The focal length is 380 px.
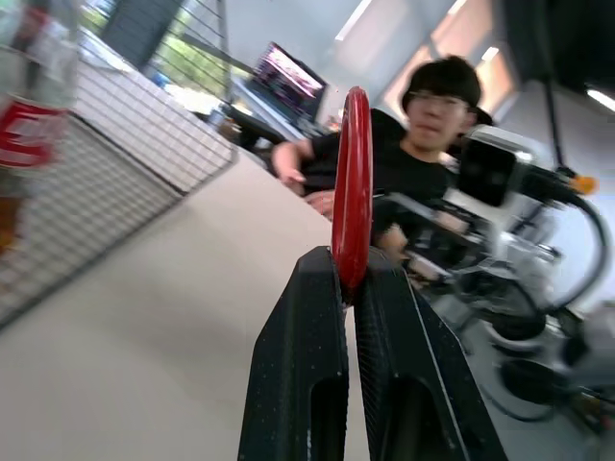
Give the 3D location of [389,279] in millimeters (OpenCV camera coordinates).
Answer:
(17, 9, 77)

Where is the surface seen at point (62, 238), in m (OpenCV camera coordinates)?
(-0.169, 0.004, 0.265)

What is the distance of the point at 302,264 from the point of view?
8.4 cm

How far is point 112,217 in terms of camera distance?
1.050ft

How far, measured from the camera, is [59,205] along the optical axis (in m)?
0.289

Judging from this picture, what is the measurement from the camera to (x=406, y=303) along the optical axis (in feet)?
0.230

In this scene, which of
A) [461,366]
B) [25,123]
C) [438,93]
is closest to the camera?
[461,366]

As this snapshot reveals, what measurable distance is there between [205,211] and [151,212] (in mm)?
77

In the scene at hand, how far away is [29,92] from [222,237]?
0.255 m

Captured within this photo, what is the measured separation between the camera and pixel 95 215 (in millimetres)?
307

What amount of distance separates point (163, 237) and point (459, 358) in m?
0.321

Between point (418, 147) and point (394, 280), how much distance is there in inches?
38.23

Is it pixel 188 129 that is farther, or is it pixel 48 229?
pixel 188 129

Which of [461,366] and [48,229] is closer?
[461,366]

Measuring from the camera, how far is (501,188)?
0.237 m

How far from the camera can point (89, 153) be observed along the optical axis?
37.3cm

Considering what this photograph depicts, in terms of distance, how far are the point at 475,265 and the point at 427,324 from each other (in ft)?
0.651

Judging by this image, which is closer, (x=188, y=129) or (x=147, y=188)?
(x=147, y=188)

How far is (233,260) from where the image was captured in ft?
1.269

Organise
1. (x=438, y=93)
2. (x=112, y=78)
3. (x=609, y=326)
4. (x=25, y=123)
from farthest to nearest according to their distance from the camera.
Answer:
(x=438, y=93), (x=112, y=78), (x=609, y=326), (x=25, y=123)

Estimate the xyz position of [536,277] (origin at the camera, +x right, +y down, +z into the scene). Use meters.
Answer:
(0.199, 0.038, 0.325)

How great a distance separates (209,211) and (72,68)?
266mm

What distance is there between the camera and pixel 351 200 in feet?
0.258
